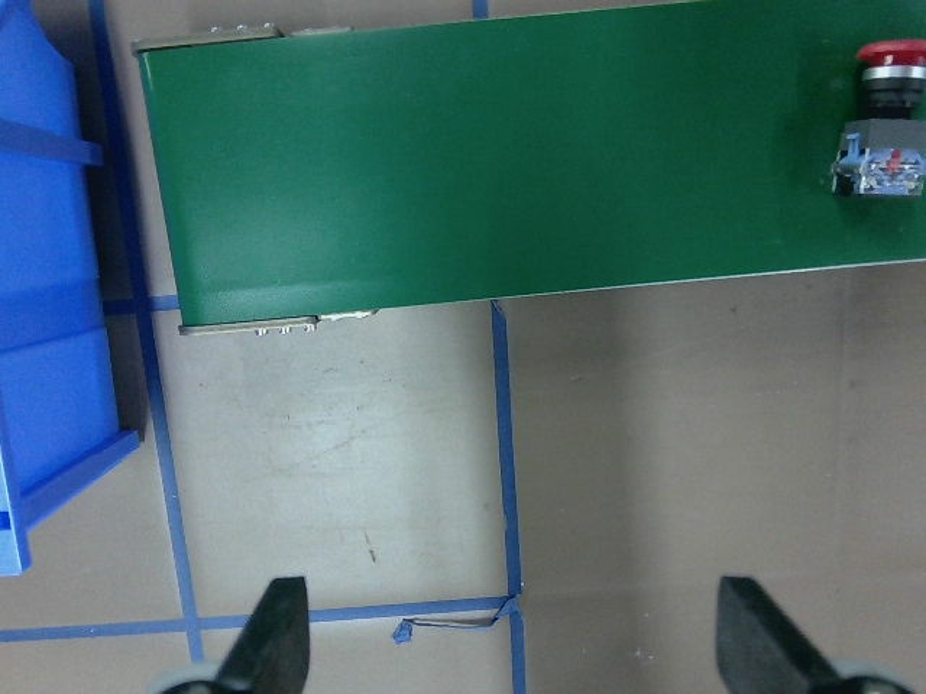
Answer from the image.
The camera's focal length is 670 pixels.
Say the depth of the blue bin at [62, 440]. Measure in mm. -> 394
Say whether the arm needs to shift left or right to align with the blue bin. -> left
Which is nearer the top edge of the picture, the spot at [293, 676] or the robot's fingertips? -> the robot's fingertips
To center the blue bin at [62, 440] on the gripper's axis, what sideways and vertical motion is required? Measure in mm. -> 252 to the left / 22 down
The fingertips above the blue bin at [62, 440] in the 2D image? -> no
